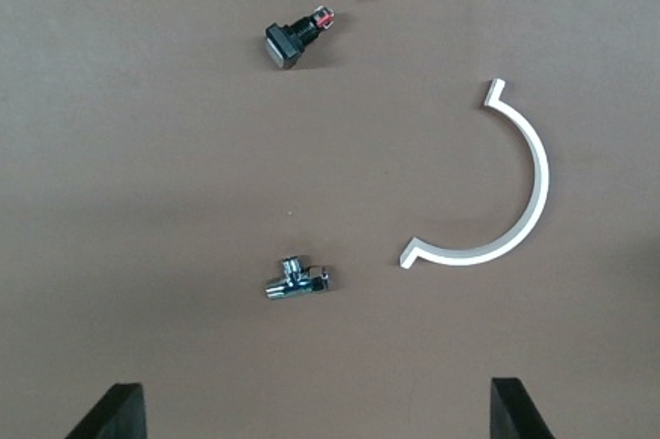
Q: how far left or right do the fingers have to go to be in line with the white curved strip seen at x=541, y=177
A: 6.9 inches right, more or less.
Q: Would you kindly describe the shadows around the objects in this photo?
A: The objects cast only soft, faint shadows on the surface.
Q: Determine the axial distance between the fingertips and the white curved strip seen at x=541, y=177.
A: 14.6 inches more.
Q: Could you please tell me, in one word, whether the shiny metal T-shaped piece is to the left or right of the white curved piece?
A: Left
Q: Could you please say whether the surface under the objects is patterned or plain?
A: Mostly plain brownish grey
